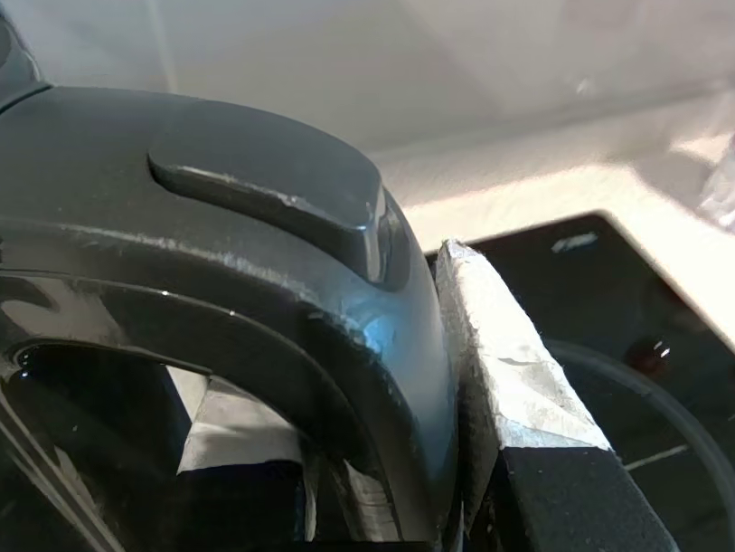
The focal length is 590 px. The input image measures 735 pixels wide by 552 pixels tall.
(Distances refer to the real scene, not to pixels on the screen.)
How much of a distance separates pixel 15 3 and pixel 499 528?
339 millimetres

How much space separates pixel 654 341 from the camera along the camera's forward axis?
1.242 feet

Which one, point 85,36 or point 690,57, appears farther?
point 690,57

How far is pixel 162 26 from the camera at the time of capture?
0.327 m

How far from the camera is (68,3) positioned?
0.302 meters

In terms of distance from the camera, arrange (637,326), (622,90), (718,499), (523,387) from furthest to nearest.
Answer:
(622,90), (637,326), (718,499), (523,387)

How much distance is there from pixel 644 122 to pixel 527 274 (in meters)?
0.205

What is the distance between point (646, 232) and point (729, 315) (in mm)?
85

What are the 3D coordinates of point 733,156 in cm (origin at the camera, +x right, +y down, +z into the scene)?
(25.0, -8.2, 42.3)

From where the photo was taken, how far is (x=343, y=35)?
37.3 cm

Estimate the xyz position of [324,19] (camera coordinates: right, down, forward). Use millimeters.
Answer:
(-27, -156, 361)

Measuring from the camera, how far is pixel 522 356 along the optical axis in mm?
99

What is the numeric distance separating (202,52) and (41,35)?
8.7 centimetres

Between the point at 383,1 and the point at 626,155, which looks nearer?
the point at 383,1

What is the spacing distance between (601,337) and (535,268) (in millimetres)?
67

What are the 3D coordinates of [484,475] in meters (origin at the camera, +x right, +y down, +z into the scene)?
(0.017, 0.030, 0.089)

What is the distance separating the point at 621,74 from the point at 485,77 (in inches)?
4.87

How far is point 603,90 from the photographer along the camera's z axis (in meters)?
0.487

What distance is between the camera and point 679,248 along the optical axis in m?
0.450

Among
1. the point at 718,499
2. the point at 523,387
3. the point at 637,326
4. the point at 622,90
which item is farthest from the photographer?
the point at 622,90

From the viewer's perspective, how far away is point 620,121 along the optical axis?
1.683 feet

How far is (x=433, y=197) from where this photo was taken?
1.540ft

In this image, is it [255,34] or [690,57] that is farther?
[690,57]
